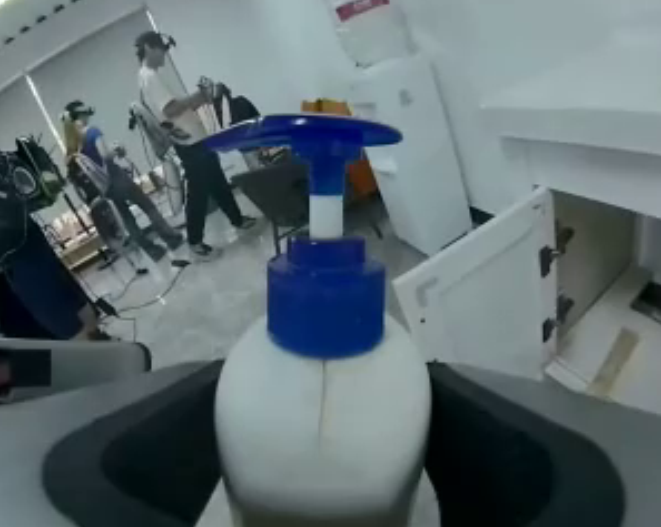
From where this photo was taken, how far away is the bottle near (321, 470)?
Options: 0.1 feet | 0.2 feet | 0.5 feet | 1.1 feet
0.2 feet
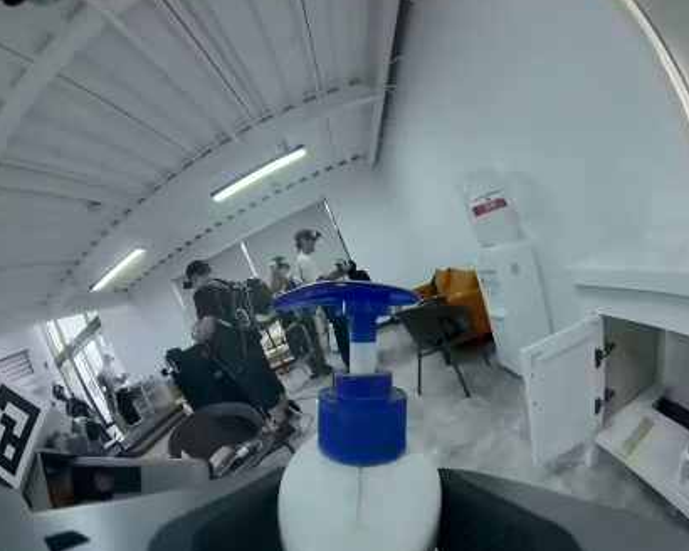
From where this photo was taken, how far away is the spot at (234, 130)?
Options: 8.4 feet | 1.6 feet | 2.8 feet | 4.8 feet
8.4 feet
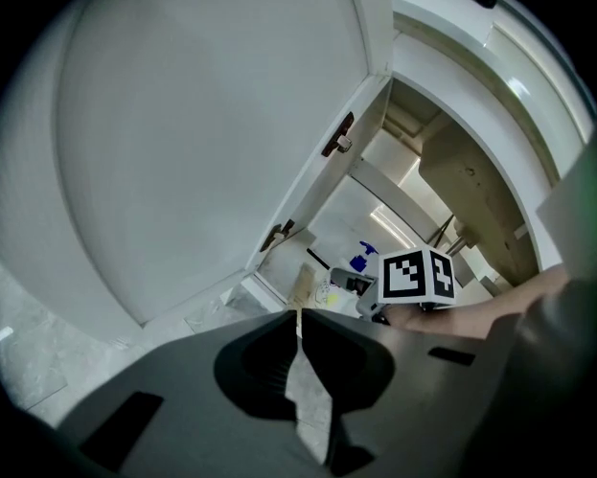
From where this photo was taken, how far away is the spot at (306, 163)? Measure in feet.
0.5 feet
